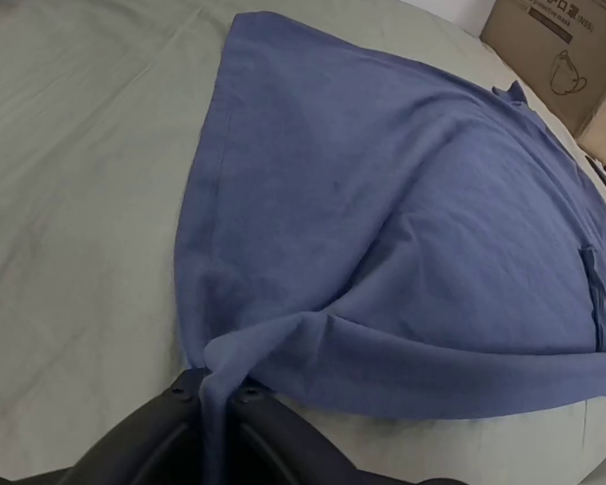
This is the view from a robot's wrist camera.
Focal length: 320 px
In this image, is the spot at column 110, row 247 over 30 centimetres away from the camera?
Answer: No
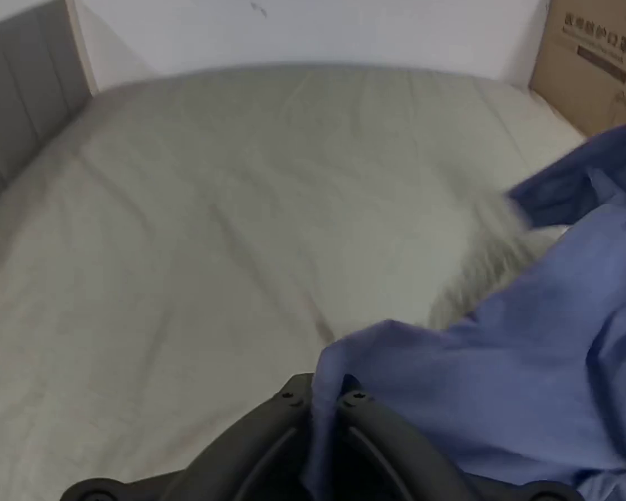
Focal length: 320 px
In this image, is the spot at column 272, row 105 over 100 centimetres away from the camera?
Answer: No
